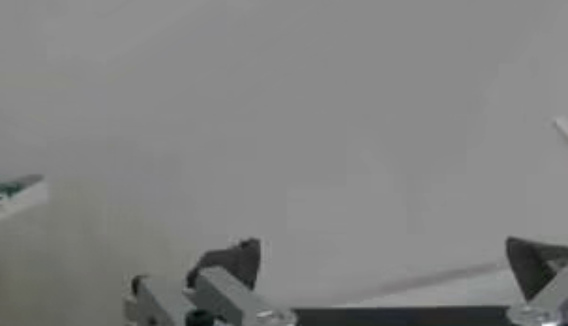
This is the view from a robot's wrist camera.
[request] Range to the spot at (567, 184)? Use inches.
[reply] 25.0
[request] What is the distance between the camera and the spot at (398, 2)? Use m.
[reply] 0.633
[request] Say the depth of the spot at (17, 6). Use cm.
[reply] 71.4
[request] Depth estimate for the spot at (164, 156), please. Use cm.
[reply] 71.6
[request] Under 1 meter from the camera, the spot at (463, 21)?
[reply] Yes
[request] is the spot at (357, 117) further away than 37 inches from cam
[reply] No
